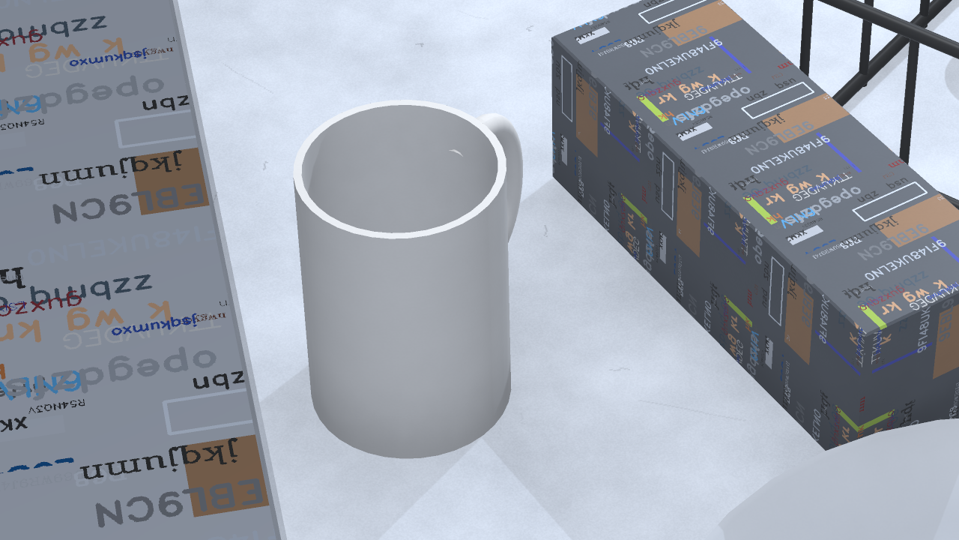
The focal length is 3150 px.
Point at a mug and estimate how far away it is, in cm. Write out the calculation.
Pixel: (407, 294)
Edge pixels: (407, 100), (407, 457)
Apparent span = 457 - 100 = 357 px
Real span ≈ 13.3 cm
Depth = focal length * real span / apparent span = 3150 * 13.3 / 357 = 117.4 cm
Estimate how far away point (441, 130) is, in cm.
115.6
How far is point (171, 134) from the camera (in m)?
2.48
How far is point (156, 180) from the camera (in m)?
2.44
